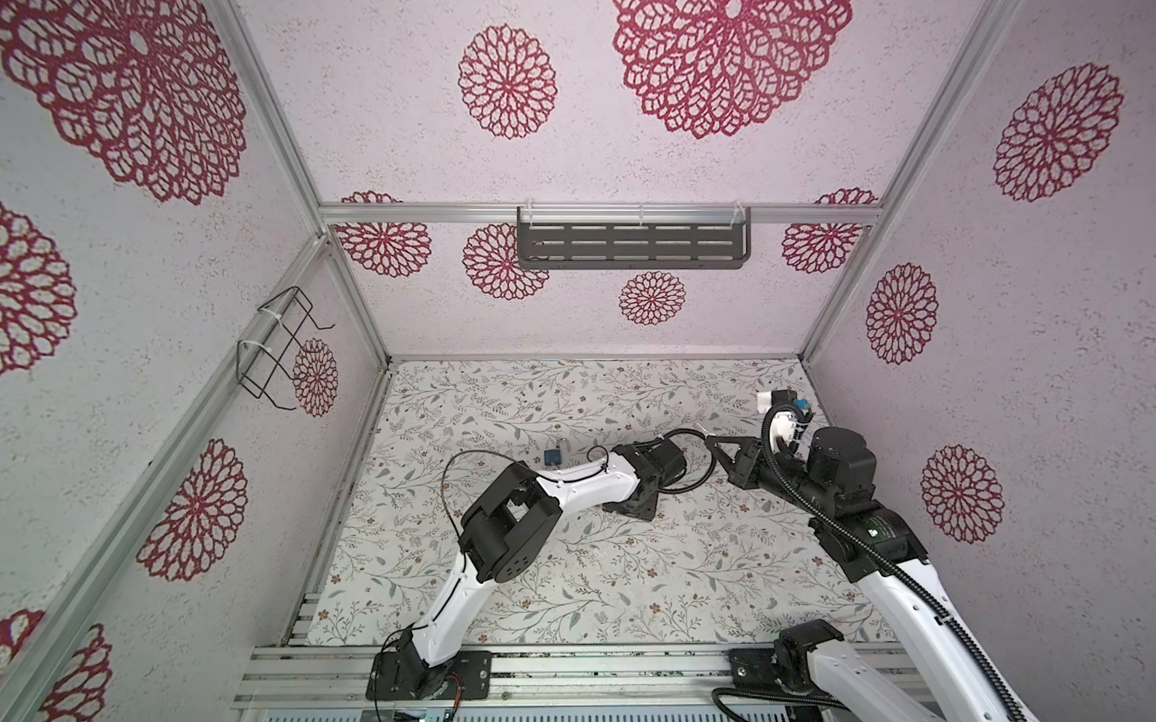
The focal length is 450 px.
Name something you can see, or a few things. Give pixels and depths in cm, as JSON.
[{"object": "aluminium base rail", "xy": [590, 678], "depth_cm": 76.7}]
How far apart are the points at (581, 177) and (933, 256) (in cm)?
69.3
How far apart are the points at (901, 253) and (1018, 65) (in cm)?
31.9
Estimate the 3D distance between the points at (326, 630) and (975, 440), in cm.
118.1
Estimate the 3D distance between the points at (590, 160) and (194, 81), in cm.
62.8
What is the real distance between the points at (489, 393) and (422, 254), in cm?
36.7
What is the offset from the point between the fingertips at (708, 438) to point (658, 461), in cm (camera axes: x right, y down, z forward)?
-6.9, 4.4, 5.9
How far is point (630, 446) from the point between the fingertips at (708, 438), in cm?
12.5
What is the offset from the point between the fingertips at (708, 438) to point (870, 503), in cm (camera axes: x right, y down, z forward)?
14.7, 6.4, -16.5
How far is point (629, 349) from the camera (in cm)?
127.3
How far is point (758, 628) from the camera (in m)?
0.81
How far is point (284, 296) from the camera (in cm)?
82.3
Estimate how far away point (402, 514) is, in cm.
94.6
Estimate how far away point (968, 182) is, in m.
0.78
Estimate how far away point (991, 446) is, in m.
0.73
